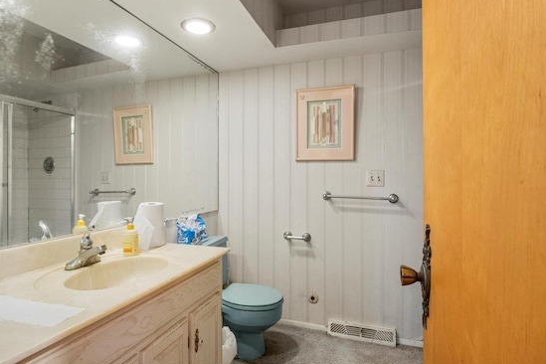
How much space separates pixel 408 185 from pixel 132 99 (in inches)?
75.2

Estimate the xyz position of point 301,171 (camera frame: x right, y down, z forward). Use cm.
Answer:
(22, -9, 231)

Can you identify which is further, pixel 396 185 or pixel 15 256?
pixel 396 185

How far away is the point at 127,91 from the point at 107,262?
37.7 inches

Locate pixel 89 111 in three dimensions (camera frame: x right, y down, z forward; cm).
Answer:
(-90, -34, 134)

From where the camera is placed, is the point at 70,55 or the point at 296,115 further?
the point at 296,115

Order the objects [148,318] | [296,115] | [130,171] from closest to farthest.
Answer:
[148,318] → [130,171] → [296,115]

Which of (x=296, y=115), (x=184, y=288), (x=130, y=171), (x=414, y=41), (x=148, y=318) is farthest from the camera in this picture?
(x=296, y=115)

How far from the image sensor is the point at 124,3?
140 cm

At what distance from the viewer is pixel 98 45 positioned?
139 centimetres

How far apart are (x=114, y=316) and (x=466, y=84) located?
998 mm

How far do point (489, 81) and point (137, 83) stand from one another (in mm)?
1761

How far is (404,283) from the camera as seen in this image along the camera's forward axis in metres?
0.73

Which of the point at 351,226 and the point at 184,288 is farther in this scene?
the point at 351,226

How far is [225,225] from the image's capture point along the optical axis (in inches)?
98.6

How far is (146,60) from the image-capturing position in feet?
5.72

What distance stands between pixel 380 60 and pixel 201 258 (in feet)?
6.11

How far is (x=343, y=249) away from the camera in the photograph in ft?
7.36

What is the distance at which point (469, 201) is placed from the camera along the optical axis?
45 cm

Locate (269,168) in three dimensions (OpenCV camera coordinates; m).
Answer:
(-0.04, -0.11, 2.38)

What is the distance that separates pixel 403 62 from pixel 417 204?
102 cm

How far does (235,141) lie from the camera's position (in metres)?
2.45

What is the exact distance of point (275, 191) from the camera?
7.80ft
